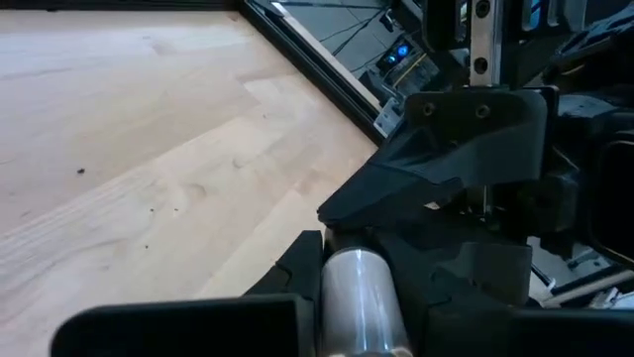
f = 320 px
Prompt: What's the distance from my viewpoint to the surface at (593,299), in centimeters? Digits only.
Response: 47.1

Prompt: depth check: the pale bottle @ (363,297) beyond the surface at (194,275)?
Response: No

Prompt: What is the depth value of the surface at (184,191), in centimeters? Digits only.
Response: 24.4

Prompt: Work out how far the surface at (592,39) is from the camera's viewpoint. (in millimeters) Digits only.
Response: 191

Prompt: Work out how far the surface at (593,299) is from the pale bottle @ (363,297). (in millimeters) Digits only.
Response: 586

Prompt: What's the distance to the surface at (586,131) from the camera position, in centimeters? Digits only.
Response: 12.0

